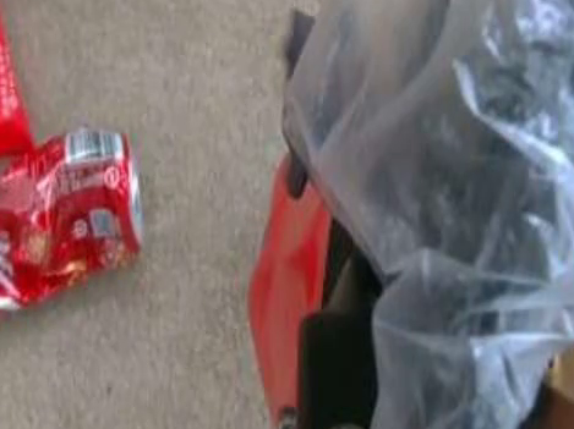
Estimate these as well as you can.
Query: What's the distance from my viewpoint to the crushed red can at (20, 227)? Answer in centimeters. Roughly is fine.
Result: 35
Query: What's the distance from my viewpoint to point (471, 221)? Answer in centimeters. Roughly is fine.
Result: 8
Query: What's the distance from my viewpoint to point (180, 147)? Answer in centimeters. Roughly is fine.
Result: 43
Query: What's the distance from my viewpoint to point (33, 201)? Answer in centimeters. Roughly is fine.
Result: 36
